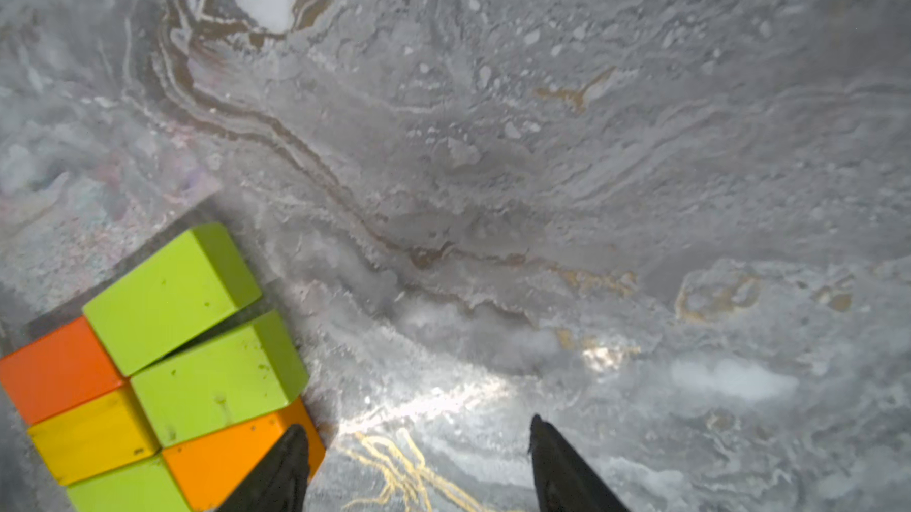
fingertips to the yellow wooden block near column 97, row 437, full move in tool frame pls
left 134 mm, down 39 mm, forward 29 mm

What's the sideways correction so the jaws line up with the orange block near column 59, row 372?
left 144 mm

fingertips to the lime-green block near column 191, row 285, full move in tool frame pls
left 79 mm, up 26 mm, forward 35 mm

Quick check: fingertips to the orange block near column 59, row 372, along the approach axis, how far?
36 mm

